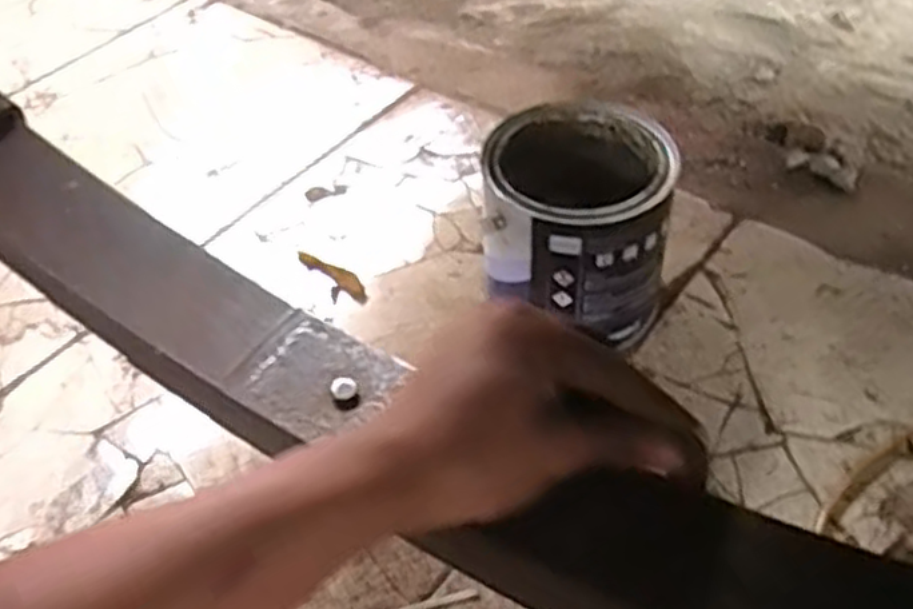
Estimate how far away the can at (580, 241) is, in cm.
75.9
